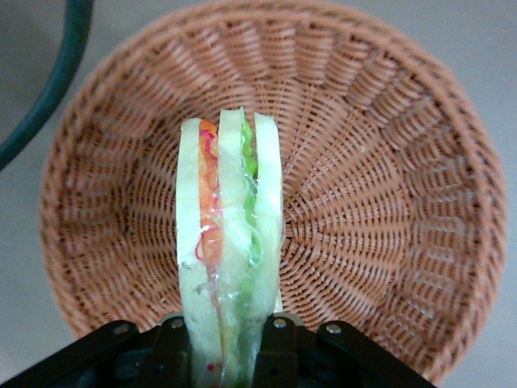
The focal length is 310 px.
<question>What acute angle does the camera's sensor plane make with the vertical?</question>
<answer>~81 deg</answer>
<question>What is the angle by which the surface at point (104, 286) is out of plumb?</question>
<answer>~36 deg</answer>
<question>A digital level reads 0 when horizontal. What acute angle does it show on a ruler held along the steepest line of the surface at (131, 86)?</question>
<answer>~60 deg</answer>
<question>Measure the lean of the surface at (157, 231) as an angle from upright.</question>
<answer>~85 deg</answer>
